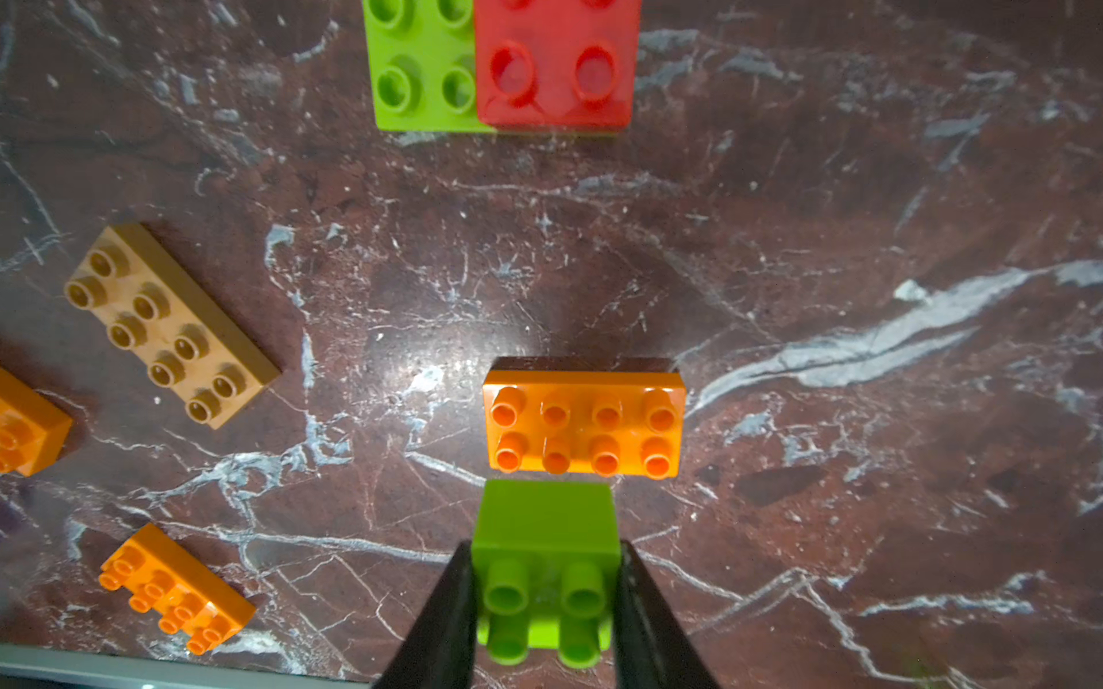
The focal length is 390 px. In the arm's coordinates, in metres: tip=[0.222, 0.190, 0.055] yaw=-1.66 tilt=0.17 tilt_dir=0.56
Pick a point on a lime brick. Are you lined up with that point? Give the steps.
Lime brick: pixel (546, 525)
Where the gripper would land: (544, 559)
Gap right in the picture ≈ 0.000 m
Gap up in the picture ≈ 0.013 m
Picture right, in the arm's axes = (cos(yaw), sin(yaw)) = (cos(-1.66), sin(-1.66)) = (-0.089, -0.996)
Picture up, in the arm's axes = (-sin(yaw), cos(yaw)) = (0.996, -0.089)
Move = gap right × picture right + gap up × picture up = 0.000 × (-0.089, -0.996) + 0.013 × (0.996, -0.089) = (0.013, -0.001) m
New position = tip + move = (0.222, 0.190) + (0.013, -0.001) = (0.235, 0.189) m
Distance to move = √(0.013² + (-0.001)²) = 0.013 m
Lined up (within 0.02 m)? 0.013 < 0.02, so yes
